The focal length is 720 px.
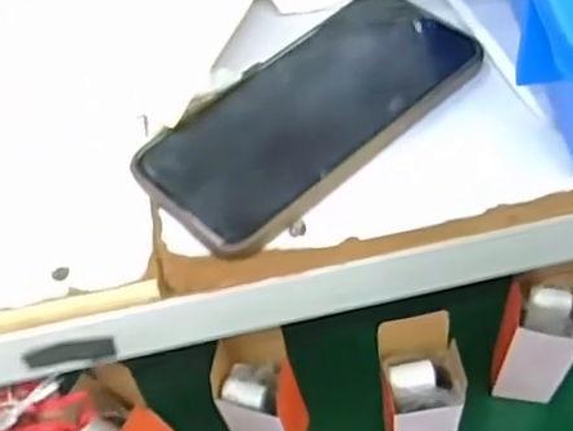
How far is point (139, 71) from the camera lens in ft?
1.153

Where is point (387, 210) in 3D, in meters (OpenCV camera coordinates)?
(0.042, -0.002, 0.299)

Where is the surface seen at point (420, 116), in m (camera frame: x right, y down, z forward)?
(0.060, -0.044, 0.322)

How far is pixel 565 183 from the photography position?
0.294 m

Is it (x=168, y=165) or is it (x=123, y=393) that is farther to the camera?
(x=123, y=393)

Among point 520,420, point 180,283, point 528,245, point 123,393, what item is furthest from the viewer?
point 520,420

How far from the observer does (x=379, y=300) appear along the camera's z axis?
33.6 centimetres

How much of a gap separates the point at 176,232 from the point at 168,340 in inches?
2.53

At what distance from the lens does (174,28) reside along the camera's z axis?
1.161 ft

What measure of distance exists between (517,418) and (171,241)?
27.11 inches

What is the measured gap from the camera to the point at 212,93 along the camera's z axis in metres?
0.338

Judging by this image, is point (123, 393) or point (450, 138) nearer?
point (450, 138)

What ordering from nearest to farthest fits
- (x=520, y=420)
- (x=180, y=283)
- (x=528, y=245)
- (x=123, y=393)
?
1. (x=180, y=283)
2. (x=528, y=245)
3. (x=123, y=393)
4. (x=520, y=420)

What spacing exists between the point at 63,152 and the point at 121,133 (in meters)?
0.029

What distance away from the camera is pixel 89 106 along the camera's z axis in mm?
353

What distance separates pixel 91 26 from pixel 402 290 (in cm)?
19.5

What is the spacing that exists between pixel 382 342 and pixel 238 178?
1.135 feet

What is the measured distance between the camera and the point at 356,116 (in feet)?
1.046

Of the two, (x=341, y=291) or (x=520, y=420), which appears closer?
(x=341, y=291)

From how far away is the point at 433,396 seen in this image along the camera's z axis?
2.019 feet

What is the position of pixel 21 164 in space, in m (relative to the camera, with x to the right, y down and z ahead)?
(-0.125, -0.024, 0.350)

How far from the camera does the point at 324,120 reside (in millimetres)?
322

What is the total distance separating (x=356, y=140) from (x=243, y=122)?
5.4 cm
